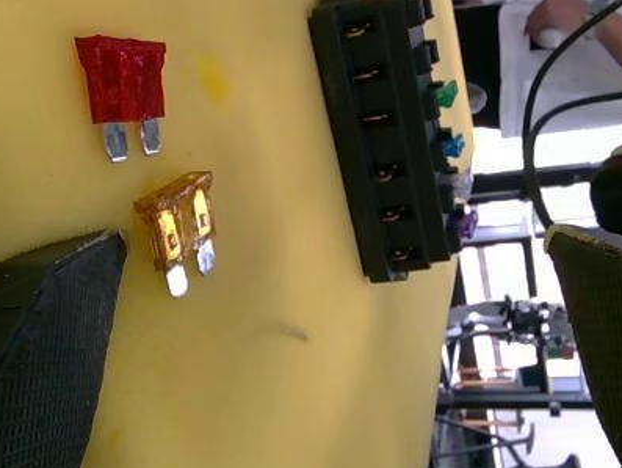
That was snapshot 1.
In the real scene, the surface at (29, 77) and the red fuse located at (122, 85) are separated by 0.7 in, point to point.
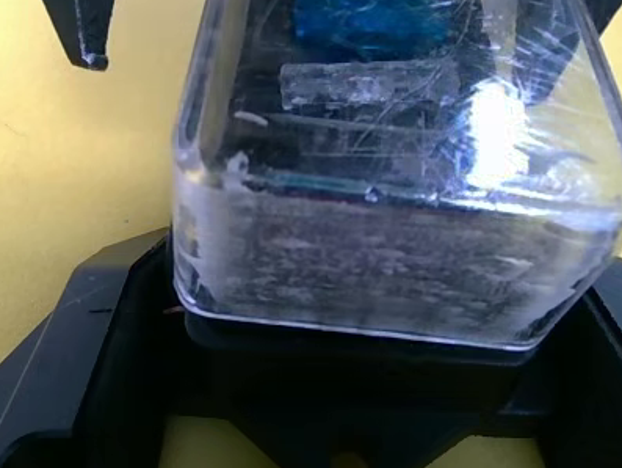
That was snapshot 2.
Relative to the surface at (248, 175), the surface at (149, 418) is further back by 0.8 in.
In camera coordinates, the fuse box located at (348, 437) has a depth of 3.0 in.
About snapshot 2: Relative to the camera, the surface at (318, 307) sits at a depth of 2.4 in.
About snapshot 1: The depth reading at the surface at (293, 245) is 6.5 in.
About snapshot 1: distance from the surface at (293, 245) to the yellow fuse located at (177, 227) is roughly 2.4 in
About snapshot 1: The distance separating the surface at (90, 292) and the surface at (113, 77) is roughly 1.4 in.
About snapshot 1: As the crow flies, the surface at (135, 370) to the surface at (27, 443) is 1.3 in.
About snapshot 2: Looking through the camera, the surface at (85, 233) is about 3.9 in away.
